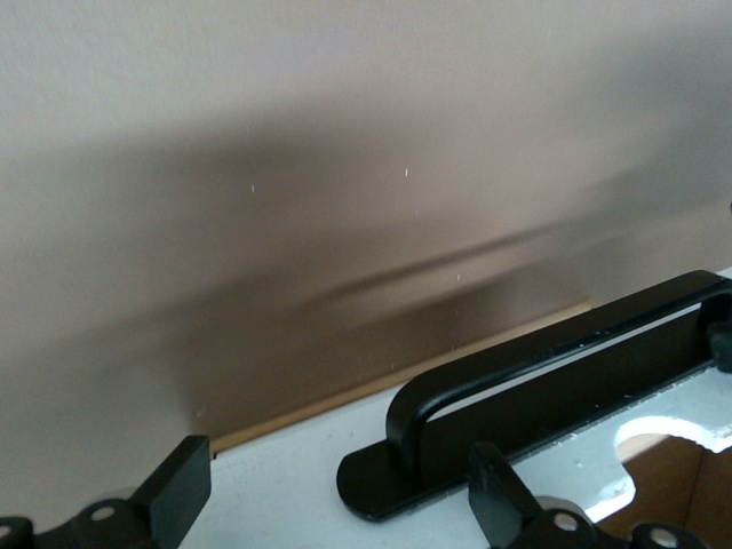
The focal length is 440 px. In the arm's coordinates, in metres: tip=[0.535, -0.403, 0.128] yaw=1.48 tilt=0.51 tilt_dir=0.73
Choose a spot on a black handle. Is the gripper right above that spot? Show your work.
Black handle: at (538, 366)
Where the gripper would land: (271, 298)
Gap right in the picture ≈ 0.076 m
Gap up in the picture ≈ 0.022 m (measured parallel to the ground, though from here the point appears below the landing spot)
Picture right, in the arm's axes = (cos(yaw), sin(yaw)) = (cos(1.48), sin(1.48)) = (0.091, 0.996)
Picture up, in the arm's axes = (-sin(yaw), cos(yaw)) = (-0.996, 0.091)
Move = gap right · picture right + gap up · picture up = 0.076 · (0.091, 0.996) + 0.022 · (-0.996, 0.091) = (-0.015, 0.078) m
New position = tip + move = (0.535, -0.403) + (-0.015, 0.078) = (0.520, -0.325) m
Length of the move = √((-0.015)² + 0.078²) = 0.079 m
Lined up (within 0.02 m)? 0.079 ≥ 0.02, so no
